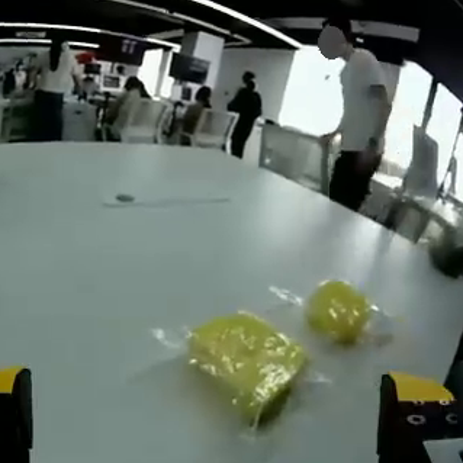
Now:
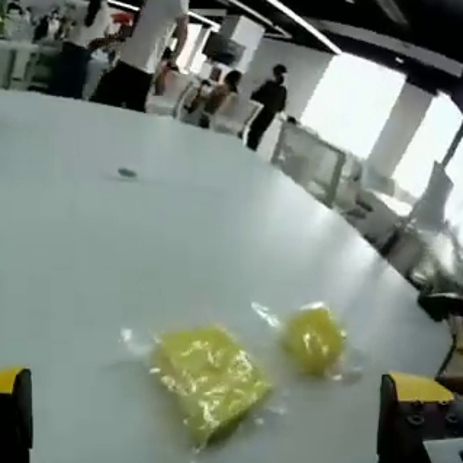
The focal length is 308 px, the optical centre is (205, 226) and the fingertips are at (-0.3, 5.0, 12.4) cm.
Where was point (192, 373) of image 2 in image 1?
[231, 357]
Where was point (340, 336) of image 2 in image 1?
[364, 303]
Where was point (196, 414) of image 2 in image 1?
[244, 392]
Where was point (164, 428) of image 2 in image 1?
[212, 414]
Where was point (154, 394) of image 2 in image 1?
[196, 384]
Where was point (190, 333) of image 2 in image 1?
[221, 322]
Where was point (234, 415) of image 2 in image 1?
[280, 389]
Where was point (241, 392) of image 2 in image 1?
[282, 367]
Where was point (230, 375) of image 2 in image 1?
[267, 353]
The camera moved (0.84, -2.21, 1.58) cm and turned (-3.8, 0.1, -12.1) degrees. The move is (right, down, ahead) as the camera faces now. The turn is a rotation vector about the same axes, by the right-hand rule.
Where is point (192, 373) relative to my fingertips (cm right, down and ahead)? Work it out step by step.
Match in image 1: (231, 357)
Lens distortion: too large to triangulate
Depth ≈ 21.1 cm
Right of the camera ≈ -0.9 cm
Down from the camera ≈ 11.0 cm
From the fingertips = (right, down, depth) - fingertips = (-0.9, 11.0, 21.1) - (-0.3, 5.0, 12.4) = (-0.6, 6.0, 8.7) cm
Is that point where the fingertips would close? no
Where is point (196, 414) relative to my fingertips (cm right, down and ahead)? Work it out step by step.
Match in image 1: (244, 392)
Lens distortion: too large to triangulate
Depth ≈ 19.0 cm
Right of the camera ≈ -0.6 cm
Down from the camera ≈ 13.4 cm
From the fingertips = (right, down, depth) - fingertips = (-0.6, 13.4, 19.0) - (-0.3, 5.0, 12.4) = (-0.3, 8.4, 6.6) cm
Is that point where the fingertips would close? no
